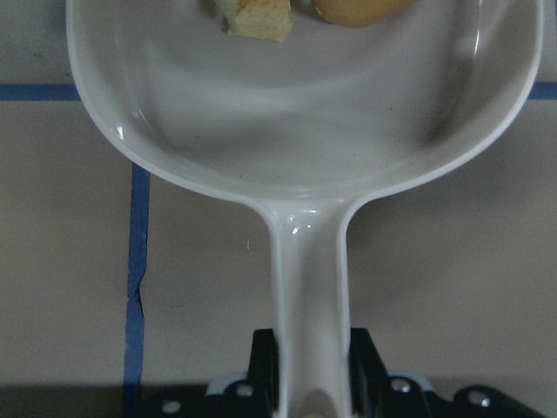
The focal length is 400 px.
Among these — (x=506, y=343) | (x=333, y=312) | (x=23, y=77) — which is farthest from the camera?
(x=23, y=77)

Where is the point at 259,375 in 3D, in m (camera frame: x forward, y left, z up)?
(0.124, 0.006, -0.051)

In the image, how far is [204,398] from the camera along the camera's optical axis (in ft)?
0.366

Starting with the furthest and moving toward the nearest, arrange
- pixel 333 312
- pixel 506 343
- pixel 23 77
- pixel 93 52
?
pixel 23 77
pixel 506 343
pixel 93 52
pixel 333 312

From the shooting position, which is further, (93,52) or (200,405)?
(93,52)

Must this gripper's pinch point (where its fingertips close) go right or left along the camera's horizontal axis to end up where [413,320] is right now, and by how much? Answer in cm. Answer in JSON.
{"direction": "right", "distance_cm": 5.9}

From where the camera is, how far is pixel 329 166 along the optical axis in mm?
220

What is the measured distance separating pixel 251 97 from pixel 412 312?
0.146 meters

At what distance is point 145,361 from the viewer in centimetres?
21.9

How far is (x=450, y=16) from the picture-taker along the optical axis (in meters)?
0.219

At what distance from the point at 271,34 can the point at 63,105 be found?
12.6 centimetres

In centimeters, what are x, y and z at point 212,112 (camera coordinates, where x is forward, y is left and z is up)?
(22.5, 3.8, 5.4)

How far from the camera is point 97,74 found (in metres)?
0.193

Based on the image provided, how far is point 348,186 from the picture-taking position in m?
0.204

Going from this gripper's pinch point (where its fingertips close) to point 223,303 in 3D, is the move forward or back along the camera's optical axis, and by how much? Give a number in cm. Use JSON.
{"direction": "forward", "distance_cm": 6.0}

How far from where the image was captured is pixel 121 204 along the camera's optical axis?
227 millimetres

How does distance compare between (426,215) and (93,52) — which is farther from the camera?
(426,215)

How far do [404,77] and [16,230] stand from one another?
23.3 centimetres

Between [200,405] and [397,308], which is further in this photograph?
[397,308]

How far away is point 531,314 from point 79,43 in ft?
0.857

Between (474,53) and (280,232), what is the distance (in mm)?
148

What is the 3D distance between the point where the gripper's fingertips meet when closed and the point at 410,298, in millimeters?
82

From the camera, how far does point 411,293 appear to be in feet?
0.713

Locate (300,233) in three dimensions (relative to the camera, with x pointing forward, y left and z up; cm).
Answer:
(16.1, -0.8, -1.0)

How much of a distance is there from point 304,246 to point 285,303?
0.023 meters

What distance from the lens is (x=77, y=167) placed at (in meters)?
0.229

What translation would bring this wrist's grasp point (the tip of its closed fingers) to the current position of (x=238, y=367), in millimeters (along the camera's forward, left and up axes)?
(57, 34, -28)
